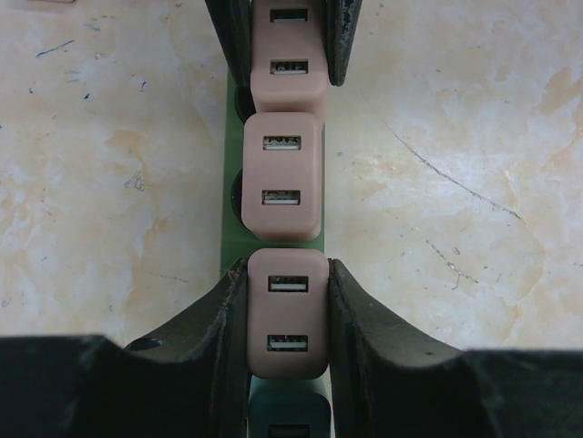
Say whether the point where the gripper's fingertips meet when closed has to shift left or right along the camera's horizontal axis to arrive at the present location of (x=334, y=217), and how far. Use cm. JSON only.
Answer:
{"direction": "right", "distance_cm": 2.3}

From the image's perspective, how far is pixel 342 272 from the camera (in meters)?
0.128

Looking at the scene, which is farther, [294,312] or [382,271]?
[382,271]

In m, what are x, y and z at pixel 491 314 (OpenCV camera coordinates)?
(0.099, 0.047, 0.194)

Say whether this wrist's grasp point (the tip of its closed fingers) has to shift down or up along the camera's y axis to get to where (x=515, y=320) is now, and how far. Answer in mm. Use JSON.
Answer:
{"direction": "down", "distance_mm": 31}

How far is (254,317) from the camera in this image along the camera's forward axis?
12.1cm

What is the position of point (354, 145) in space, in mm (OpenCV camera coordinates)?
(34, -39, 212)

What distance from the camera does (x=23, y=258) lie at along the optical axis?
0.214 metres

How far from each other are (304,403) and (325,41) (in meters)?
0.113

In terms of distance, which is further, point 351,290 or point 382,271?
point 382,271

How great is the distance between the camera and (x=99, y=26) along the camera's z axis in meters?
0.234

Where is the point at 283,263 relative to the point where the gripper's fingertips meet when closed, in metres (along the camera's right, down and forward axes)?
(-0.002, -0.006, -0.027)

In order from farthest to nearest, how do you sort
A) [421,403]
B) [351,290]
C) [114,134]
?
1. [114,134]
2. [351,290]
3. [421,403]

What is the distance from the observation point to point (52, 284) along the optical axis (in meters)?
0.211

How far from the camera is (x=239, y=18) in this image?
11.2cm

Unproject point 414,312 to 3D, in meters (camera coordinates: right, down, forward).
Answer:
(0.061, 0.047, 0.197)

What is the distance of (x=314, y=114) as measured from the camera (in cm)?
13.6

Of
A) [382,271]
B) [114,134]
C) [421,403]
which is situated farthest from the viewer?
[114,134]

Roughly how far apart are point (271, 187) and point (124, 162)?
0.130m

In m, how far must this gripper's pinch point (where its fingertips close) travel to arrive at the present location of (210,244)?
0.073

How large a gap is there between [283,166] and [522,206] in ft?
0.471

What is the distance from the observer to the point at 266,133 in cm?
12.7

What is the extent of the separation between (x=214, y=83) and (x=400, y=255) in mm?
139

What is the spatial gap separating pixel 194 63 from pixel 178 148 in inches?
2.02

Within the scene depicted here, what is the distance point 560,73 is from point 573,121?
28 millimetres

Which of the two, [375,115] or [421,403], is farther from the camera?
[375,115]

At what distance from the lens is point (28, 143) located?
8.85 inches
